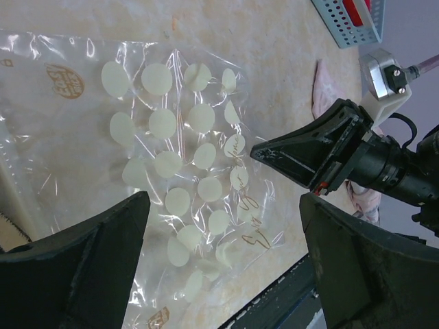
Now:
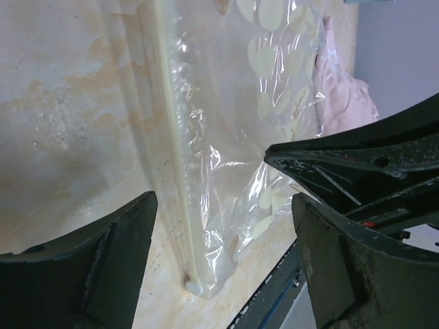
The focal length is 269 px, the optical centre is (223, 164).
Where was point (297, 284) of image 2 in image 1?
[316, 295]
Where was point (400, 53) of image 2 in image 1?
hidden
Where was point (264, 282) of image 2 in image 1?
[276, 281]
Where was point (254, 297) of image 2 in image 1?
[266, 292]
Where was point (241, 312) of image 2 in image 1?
[253, 302]
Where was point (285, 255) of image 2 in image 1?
[299, 262]
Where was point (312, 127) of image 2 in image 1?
hidden
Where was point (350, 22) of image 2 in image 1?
[350, 63]
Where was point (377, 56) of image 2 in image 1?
hidden
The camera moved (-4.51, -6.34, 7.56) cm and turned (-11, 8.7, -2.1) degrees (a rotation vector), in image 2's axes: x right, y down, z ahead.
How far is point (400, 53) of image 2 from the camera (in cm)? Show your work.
In image 1: hidden, so can't triangulate
Depth by eye: about 63.0 cm
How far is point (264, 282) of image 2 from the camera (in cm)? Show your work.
In image 1: (276, 281)
Lens distortion: small
Without the rotation = (276, 281) rotated by (11, -8.7, 2.1) degrees = (229, 223)
Disparity in y = 223 - 282 = -59 px
Pixels from centre = 223 - 164 = 59 px
Depth = (focal length * move down - pixels from centre * move ahead) / disparity = (269 * (-6.34) - 59 * 7.56) / (-59) = (-1705.46 - 446.04) / (-59) = -2151.5 / (-59) = 36.5 cm
